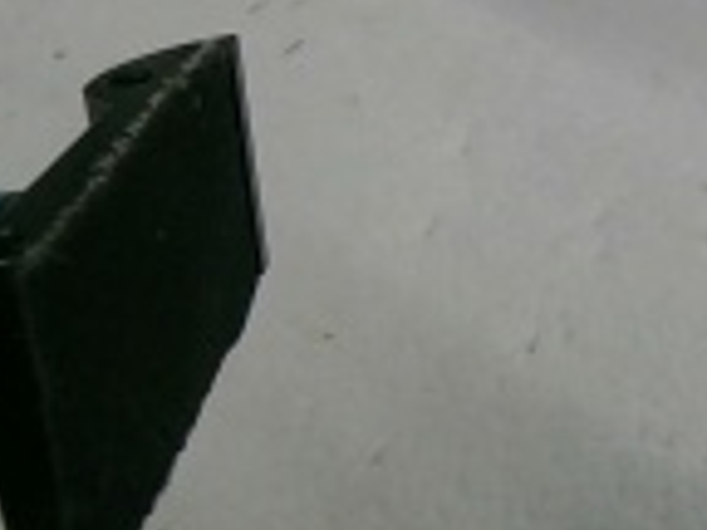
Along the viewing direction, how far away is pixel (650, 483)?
14.5cm.
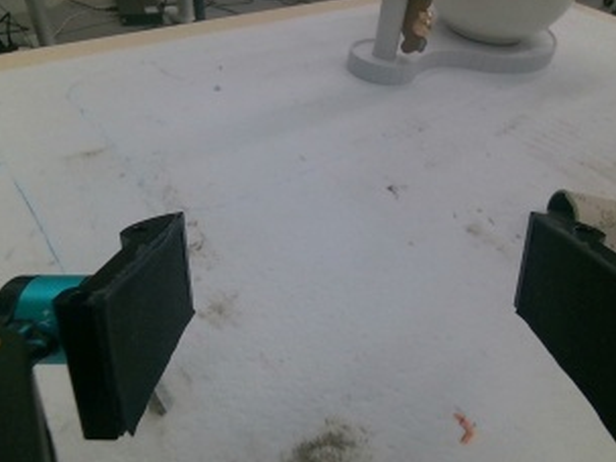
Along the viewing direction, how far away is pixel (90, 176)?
24.2cm.
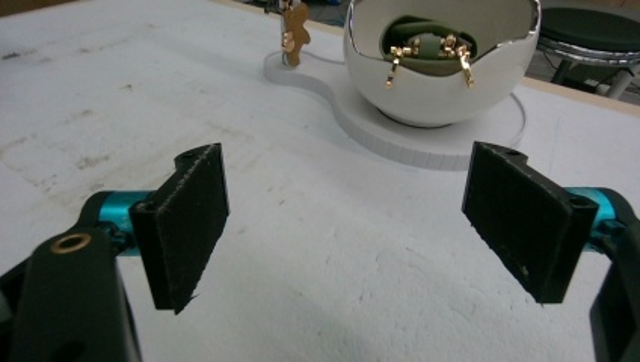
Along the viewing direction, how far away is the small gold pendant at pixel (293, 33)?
30.3cm.
